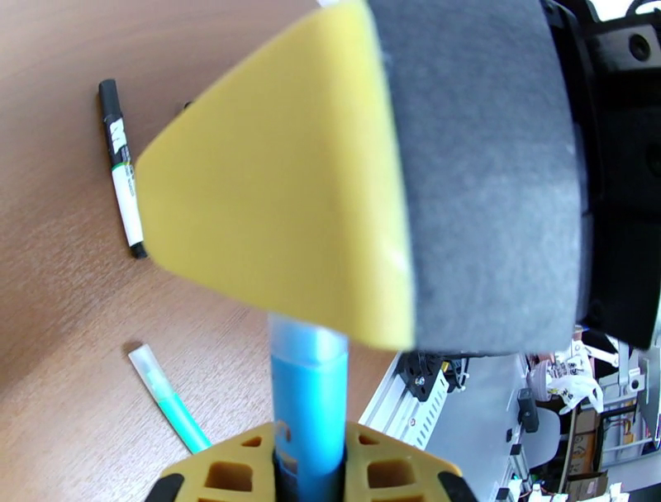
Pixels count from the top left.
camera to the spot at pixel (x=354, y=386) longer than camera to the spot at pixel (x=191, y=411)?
yes

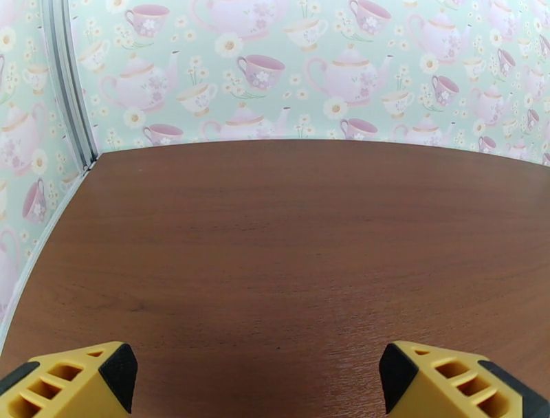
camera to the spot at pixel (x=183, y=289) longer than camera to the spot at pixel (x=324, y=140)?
no

